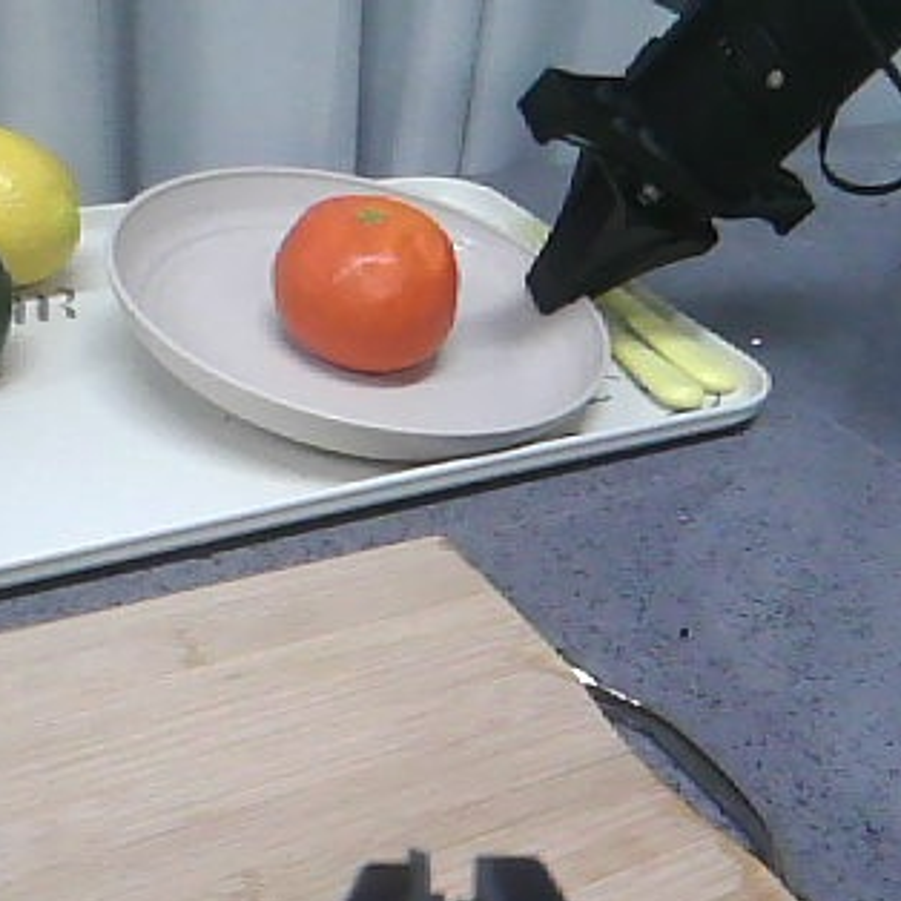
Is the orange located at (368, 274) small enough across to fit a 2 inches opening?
No.

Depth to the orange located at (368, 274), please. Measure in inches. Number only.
20.5

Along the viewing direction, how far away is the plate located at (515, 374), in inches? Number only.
22.9

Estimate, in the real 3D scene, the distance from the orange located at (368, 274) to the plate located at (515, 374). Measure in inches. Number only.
3.5

